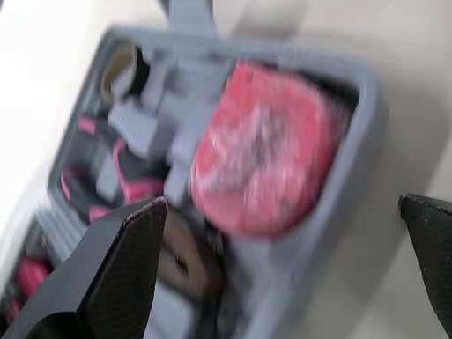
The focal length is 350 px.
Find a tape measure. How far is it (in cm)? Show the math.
Location: (268, 148)
Edge pixels: (229, 234), (301, 77)
Size in the image = √((301 − 229)² + (234 − 77)²) = 173 px
Real size ≈ 5.5 cm
Distance from the camera = focal length × real size / size in the image = 350 × 5.5 / 173 = 11.1 cm
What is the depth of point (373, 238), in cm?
9.9
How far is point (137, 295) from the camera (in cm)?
7.6
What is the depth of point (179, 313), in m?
0.128
